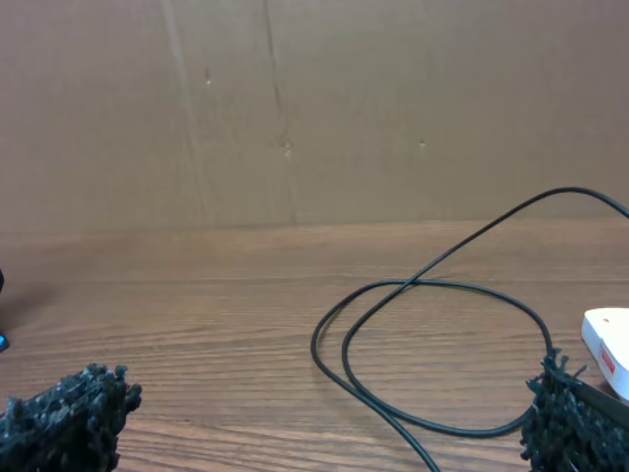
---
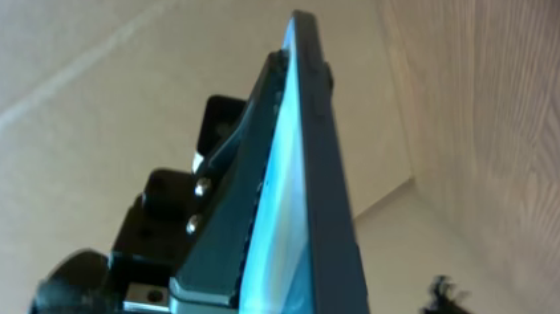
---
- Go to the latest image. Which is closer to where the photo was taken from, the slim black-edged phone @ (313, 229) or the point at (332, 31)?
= slim black-edged phone @ (313, 229)
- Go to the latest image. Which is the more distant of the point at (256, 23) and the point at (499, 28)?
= point at (256, 23)
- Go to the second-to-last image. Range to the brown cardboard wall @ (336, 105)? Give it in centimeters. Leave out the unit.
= 58.5
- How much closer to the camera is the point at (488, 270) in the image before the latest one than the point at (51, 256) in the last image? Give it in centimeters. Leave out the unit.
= 10.1
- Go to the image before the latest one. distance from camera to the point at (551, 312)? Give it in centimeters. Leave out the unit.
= 40.1
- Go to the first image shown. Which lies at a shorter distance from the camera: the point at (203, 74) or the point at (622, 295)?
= point at (622, 295)
